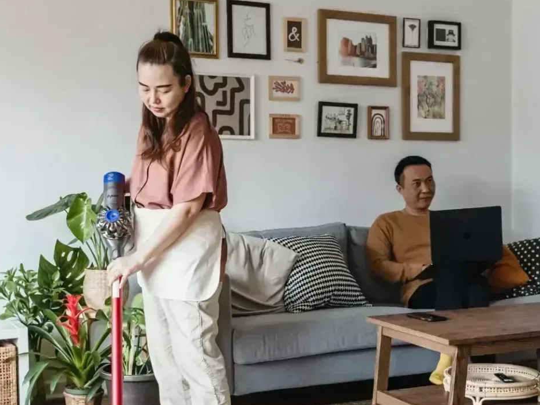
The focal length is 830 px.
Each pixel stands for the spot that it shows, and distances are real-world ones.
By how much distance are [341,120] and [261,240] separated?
0.91 meters

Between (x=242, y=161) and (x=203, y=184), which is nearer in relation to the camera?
(x=203, y=184)

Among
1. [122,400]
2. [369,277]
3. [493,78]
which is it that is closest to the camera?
[122,400]

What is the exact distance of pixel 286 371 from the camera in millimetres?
3287

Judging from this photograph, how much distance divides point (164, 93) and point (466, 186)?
2.59 meters

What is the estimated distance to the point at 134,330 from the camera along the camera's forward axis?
126 inches

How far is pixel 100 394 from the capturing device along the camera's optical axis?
3.26 metres

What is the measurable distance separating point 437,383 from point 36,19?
230 cm

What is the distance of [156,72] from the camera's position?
2.47m

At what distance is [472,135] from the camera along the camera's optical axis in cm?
467

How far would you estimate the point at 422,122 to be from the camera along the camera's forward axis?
178 inches

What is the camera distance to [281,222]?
4181 millimetres

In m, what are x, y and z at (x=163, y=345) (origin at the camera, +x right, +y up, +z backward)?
(-0.34, -0.47, -2.70)

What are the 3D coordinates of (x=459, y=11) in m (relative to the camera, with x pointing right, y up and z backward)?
(1.05, 1.05, -4.64)

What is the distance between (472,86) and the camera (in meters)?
4.68

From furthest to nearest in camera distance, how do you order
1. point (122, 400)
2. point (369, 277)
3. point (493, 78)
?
point (493, 78), point (369, 277), point (122, 400)

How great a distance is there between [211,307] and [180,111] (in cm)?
61

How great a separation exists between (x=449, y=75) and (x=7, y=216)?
8.02ft

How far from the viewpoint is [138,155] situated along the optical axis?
266 cm

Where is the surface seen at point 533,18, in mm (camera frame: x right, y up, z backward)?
(1461, 1018, -4628)

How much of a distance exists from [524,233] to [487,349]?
2.24m

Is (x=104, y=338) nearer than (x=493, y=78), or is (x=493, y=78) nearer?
(x=104, y=338)

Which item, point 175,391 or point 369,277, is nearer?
point 175,391
